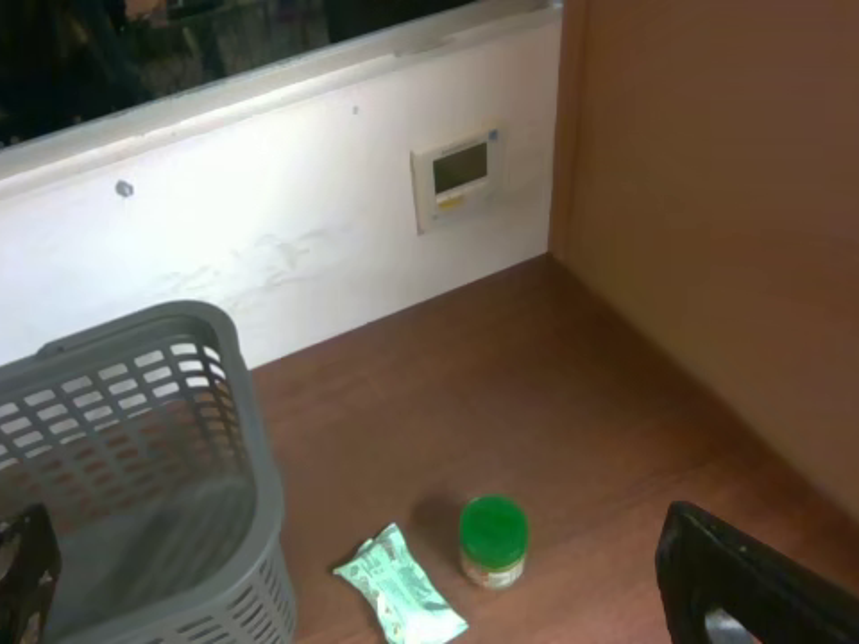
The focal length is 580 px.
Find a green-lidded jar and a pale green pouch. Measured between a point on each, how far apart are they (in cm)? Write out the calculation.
Green-lidded jar: pixel (493, 526), depth ≈ 55.6 cm
Pale green pouch: pixel (376, 562), depth ≈ 60.2 cm
Offset across the image ≈ 12.3 cm
Depth offset = 60.2 − 55.6 = 4.6 cm
Total distance = √(offset across the image² + depth offset²) = √(12.3² + 4.6²) = 13.1 cm
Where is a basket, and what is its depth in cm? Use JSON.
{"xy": [106, 430], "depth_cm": 61.6}
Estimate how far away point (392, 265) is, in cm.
84.3
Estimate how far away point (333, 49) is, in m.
0.656
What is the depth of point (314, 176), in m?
0.708
